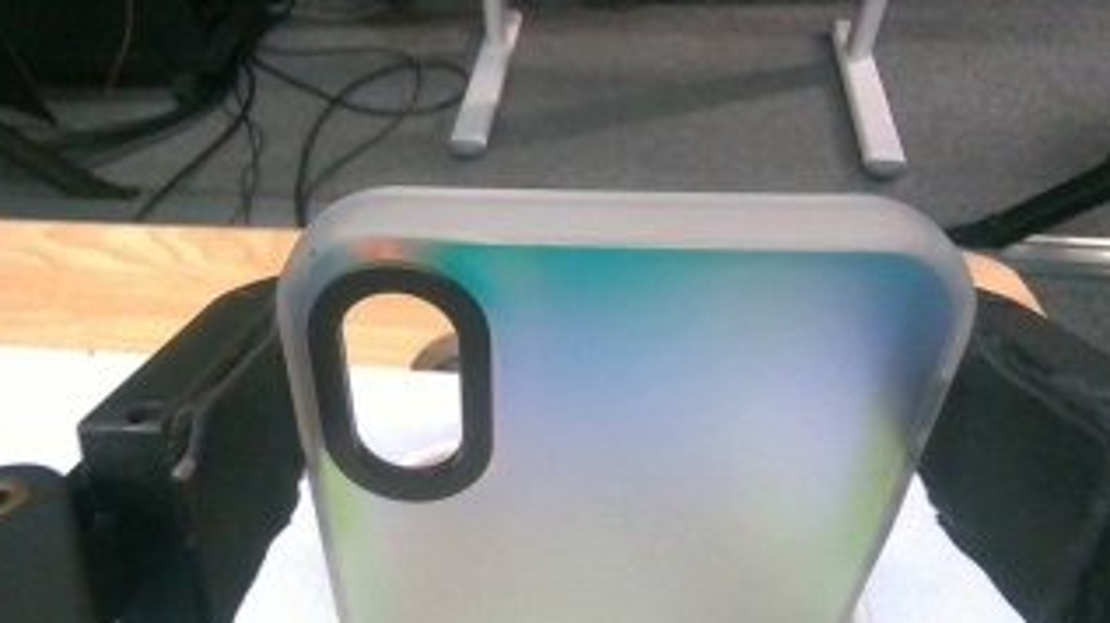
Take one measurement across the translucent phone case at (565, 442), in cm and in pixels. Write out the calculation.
Real size ≈ 6.3 cm
Edge pixels: (302, 442), (922, 442)
Apparent size = 922 - 302 = 620 px
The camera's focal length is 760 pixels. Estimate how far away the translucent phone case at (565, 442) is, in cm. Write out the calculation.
Depth = focal length × real size / apparent size = 760 × 6.3 / 620 = 7.7 cm
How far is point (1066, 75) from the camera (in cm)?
152.1
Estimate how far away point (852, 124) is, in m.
1.44
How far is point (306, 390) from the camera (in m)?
0.07
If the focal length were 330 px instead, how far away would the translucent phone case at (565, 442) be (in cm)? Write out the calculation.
Depth = focal length × real size / apparent size = 330 × 6.3 / 620 = 3.4 cm
